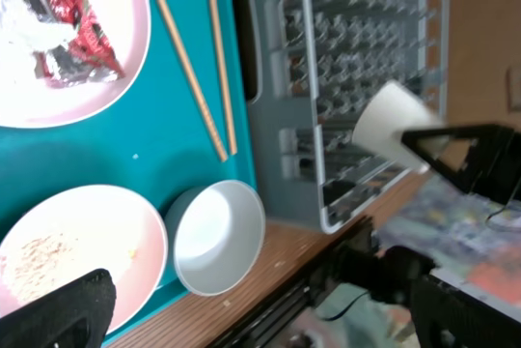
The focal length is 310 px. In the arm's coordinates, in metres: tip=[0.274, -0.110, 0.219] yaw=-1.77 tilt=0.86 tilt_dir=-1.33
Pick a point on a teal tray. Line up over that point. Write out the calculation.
Teal tray: at (17, 164)
Where the gripper would land: (70, 196)
Offset right in the image: about -0.024 m
Offset up in the image: about 0.022 m
Image right, in the arm's axes = (cos(yaw), sin(yaw)) = (cos(-1.77), sin(-1.77)) = (-0.198, -0.980)
Image up, in the arm's axes = (-sin(yaw), cos(yaw)) = (0.980, -0.198)
Move = offset right * image right + offset up * image up = -0.024 * (-0.198, -0.980) + 0.022 * (0.980, -0.198) = (0.026, 0.019) m
New position = tip + move = (0.274, -0.110) + (0.026, 0.019) = (0.300, -0.091) m
Distance to move = sqrt(0.026^2 + 0.019^2) = 0.032 m
Lined up before the move (within 0.02 m)? 0.032 >= 0.02, so no
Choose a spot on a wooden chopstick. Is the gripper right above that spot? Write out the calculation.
Wooden chopstick: at (168, 15)
Where the gripper would land: (70, 196)
Offset right in the image: about 0.101 m
Offset up in the image: about 0.159 m
Image right, in the arm's axes = (cos(yaw), sin(yaw)) = (cos(-1.77), sin(-1.77)) = (-0.198, -0.980)
Image up, in the arm's axes = (-sin(yaw), cos(yaw)) = (0.980, -0.198)
Move = offset right * image right + offset up * image up = 0.101 * (-0.198, -0.980) + 0.159 * (0.980, -0.198) = (0.136, -0.130) m
New position = tip + move = (0.274, -0.110) + (0.136, -0.130) = (0.410, -0.240) m
Distance to move = sqrt(0.136^2 + (-0.130)^2) = 0.188 m
Lined up (within 0.02 m)? 0.188 >= 0.02, so no
